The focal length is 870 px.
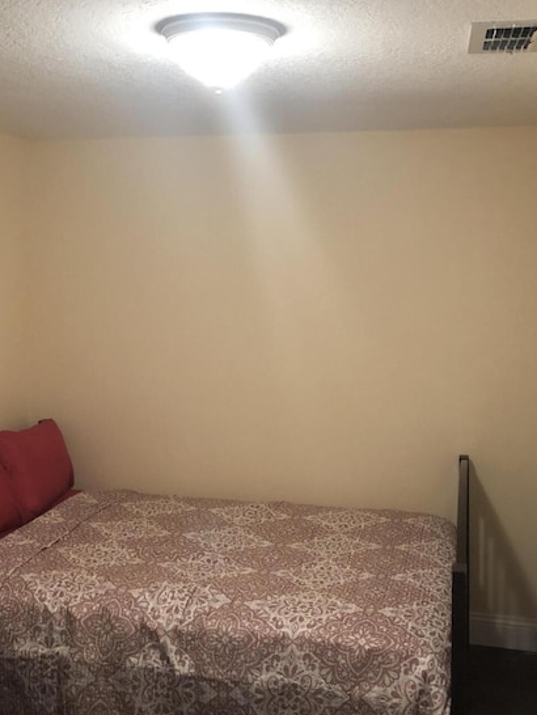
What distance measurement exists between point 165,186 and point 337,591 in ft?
6.90

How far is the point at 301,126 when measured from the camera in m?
3.81

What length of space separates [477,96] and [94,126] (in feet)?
5.48

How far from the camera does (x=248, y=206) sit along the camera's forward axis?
4.07 metres

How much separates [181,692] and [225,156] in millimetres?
2397

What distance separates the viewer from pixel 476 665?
12.6 feet

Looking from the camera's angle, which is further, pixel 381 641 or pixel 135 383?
pixel 135 383

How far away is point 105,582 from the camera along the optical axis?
9.85ft

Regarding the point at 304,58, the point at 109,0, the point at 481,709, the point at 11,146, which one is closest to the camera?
the point at 109,0

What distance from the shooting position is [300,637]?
2702 millimetres

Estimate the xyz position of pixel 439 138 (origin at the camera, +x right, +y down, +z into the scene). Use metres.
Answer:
(0.76, -0.98, 3.87)

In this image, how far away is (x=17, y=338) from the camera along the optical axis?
13.9 ft

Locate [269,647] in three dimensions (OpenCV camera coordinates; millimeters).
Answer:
(-1, 881, 2703)

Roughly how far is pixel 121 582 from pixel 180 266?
5.49 ft

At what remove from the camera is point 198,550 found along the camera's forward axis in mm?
3371

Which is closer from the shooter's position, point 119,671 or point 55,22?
point 55,22

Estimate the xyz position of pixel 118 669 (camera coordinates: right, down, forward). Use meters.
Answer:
(-0.48, 0.99, 2.79)

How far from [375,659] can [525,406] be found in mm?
1676

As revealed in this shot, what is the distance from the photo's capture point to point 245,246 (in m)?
4.08

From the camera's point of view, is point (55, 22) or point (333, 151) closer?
point (55, 22)

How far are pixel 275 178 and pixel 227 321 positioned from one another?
71 centimetres

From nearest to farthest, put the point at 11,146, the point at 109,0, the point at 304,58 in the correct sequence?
1. the point at 109,0
2. the point at 304,58
3. the point at 11,146

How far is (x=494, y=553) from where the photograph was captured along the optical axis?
13.2 feet
